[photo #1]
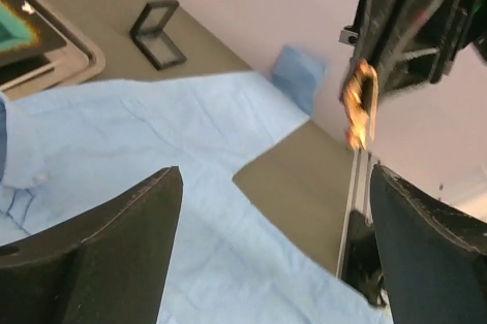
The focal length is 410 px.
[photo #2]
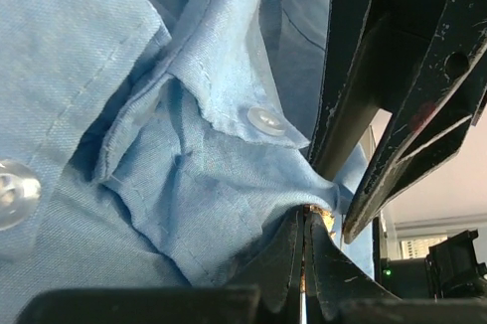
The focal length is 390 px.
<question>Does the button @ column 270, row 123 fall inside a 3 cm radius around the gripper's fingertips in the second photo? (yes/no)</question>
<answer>No.</answer>
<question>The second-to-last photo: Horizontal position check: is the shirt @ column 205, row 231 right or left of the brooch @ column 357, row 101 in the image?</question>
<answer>left</answer>
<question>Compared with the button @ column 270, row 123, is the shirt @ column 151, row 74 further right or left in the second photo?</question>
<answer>left</answer>
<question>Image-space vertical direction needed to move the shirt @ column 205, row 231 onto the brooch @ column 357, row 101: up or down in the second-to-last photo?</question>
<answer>up</answer>
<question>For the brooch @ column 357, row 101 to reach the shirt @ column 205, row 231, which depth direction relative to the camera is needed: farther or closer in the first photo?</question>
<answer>farther</answer>
